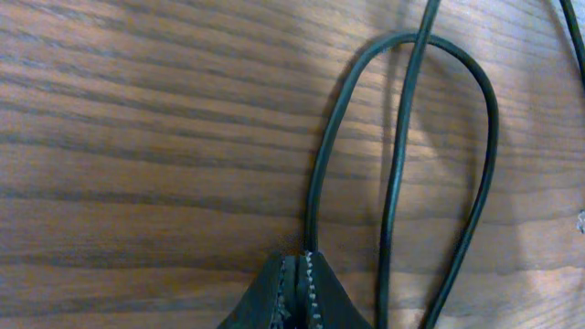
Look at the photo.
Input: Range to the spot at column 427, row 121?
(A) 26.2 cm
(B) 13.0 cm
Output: (B)
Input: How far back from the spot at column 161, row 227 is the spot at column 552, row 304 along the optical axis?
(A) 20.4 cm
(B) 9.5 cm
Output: (B)
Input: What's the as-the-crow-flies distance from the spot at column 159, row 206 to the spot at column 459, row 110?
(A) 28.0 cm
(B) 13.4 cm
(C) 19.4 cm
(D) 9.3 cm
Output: (B)
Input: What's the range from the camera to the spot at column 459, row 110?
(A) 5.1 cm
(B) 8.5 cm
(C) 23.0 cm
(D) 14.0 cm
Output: (D)
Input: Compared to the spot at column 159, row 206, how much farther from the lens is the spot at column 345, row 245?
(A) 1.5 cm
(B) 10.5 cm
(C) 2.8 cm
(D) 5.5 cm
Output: (C)
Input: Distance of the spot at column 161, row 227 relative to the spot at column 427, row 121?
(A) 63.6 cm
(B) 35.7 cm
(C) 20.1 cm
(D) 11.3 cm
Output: (D)
